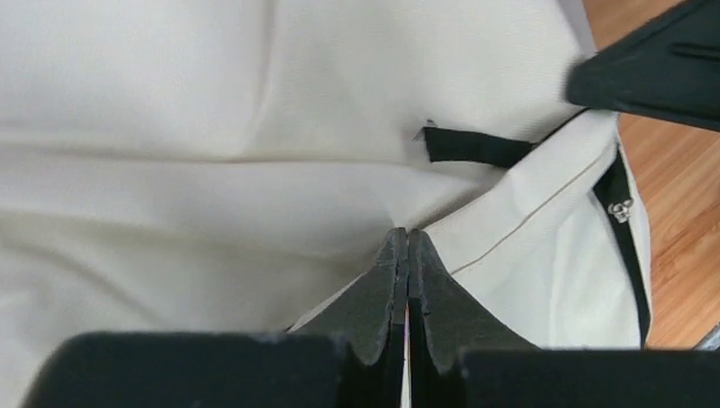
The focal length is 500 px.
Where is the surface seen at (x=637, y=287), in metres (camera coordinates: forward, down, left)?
(0.252, 0.044, -0.146)

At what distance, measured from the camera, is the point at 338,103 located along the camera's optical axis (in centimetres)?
18.4

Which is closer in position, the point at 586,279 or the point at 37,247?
the point at 37,247

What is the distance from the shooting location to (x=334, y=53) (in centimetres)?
18.0

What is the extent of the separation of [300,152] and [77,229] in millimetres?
73

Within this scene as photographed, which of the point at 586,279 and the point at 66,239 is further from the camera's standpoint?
the point at 586,279

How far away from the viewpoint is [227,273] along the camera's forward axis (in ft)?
0.59

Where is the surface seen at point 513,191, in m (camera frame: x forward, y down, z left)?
(0.188, -0.005, -0.059)

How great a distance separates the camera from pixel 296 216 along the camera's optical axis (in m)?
0.18

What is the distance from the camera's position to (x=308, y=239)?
0.599 feet

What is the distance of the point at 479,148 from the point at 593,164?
0.05 metres

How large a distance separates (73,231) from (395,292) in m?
0.12

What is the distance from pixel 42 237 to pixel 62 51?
0.184 feet

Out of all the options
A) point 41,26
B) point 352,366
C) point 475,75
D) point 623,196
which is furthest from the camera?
point 623,196

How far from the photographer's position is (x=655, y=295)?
293mm

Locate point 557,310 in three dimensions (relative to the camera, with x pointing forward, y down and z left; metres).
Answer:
(0.232, 0.051, -0.093)

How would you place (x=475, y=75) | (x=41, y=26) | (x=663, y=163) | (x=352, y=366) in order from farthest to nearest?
(x=663, y=163) → (x=475, y=75) → (x=41, y=26) → (x=352, y=366)

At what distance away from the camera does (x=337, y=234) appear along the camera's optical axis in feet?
0.60

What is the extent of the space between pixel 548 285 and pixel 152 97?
0.18 m

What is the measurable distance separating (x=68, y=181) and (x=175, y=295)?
48mm

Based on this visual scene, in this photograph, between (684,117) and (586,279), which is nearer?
(684,117)

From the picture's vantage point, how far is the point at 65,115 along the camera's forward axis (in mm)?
161

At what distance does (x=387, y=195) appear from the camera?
0.19m
